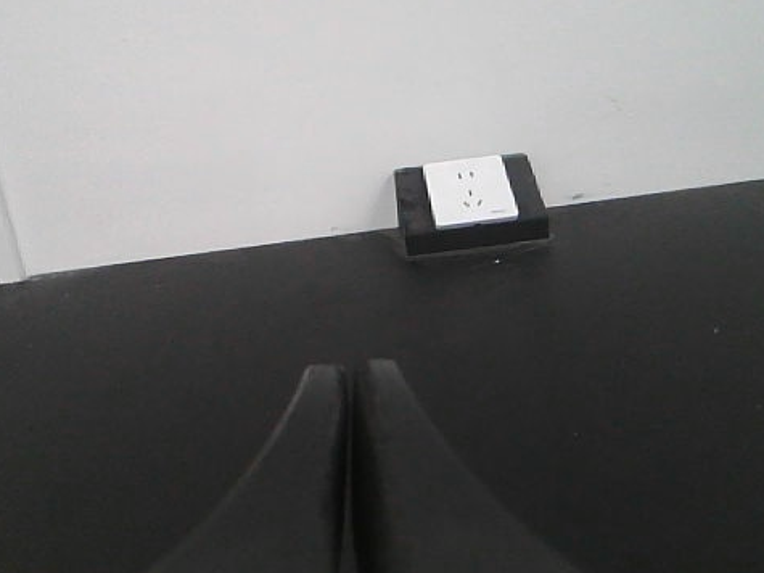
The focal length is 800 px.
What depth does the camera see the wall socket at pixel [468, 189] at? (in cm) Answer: 82.7 centimeters.
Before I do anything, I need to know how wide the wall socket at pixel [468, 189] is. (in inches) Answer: 3.3 inches.
